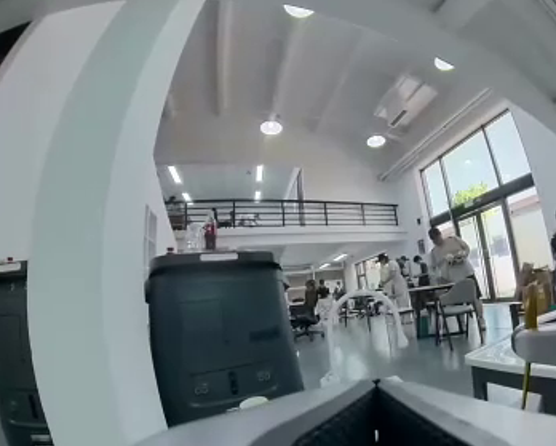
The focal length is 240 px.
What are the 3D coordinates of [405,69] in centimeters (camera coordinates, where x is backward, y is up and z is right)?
(-421.1, 330.7, 230.5)

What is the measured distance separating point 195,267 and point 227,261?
12.9 centimetres

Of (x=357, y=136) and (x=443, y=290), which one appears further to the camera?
(x=357, y=136)

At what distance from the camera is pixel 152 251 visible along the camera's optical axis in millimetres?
2471

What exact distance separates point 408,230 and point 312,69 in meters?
4.672

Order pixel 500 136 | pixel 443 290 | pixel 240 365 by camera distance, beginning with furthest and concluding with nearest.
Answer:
pixel 500 136 → pixel 443 290 → pixel 240 365

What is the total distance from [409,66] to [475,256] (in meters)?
4.429

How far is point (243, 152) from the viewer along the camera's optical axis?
6.289 m

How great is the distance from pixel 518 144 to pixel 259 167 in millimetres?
5923

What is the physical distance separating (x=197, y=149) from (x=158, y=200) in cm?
335.7

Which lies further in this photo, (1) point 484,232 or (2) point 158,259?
(1) point 484,232

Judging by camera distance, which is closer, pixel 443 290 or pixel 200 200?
pixel 443 290

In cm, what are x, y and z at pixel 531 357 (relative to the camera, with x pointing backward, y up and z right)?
(-8.8, -9.2, 17.1)

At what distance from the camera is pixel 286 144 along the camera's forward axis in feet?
20.985

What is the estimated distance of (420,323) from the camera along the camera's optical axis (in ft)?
8.971

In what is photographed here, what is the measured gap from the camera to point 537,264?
103.44 inches

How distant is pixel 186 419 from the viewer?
2.377ft

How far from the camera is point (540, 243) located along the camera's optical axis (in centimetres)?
261.4

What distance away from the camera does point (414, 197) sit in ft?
19.180

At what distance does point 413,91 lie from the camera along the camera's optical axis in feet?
14.287

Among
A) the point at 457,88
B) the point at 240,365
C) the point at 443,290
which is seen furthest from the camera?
the point at 457,88

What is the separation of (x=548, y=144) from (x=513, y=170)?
98.1 centimetres

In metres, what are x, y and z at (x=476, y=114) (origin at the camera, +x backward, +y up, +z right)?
(-3.809, 2.552, 3.885)
